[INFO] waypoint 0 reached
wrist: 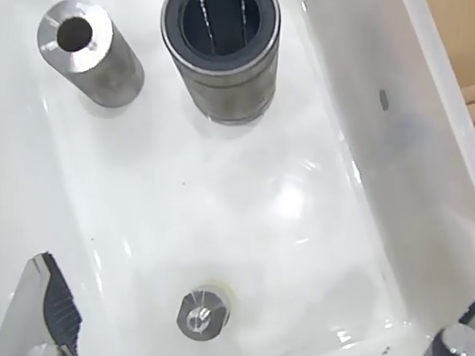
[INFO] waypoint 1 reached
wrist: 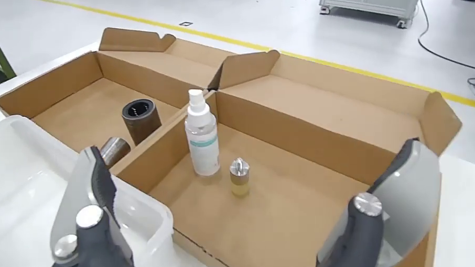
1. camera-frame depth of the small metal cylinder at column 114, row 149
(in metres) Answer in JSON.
{"answer_m": 0.354}
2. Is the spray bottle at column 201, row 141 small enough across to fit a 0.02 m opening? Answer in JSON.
{"answer": false}
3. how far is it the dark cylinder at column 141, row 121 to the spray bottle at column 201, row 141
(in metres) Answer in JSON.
{"answer_m": 0.113}
